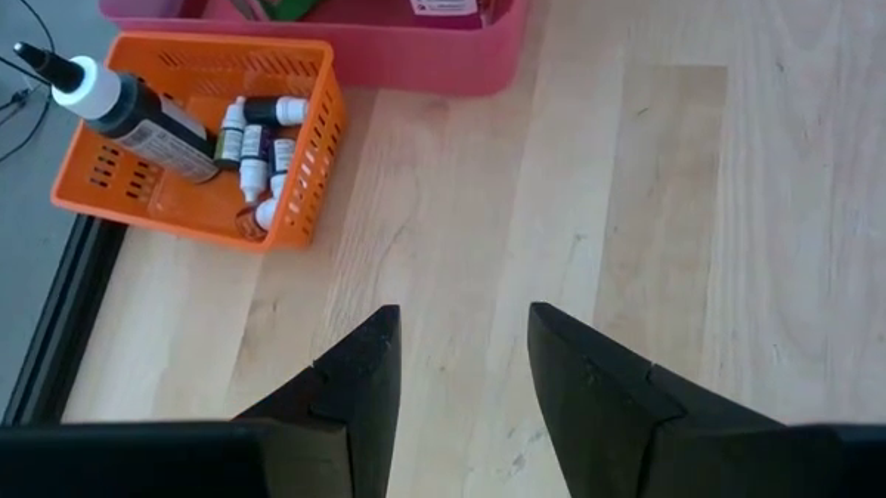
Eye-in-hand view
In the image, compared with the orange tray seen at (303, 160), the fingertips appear lower.
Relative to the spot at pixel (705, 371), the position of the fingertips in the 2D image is higher.
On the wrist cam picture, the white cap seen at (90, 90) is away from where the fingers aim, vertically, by 0.04 metres up.
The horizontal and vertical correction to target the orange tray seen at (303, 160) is 0.07 metres to the left and 0.01 metres up.
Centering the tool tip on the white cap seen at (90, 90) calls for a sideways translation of 0.17 metres to the left.
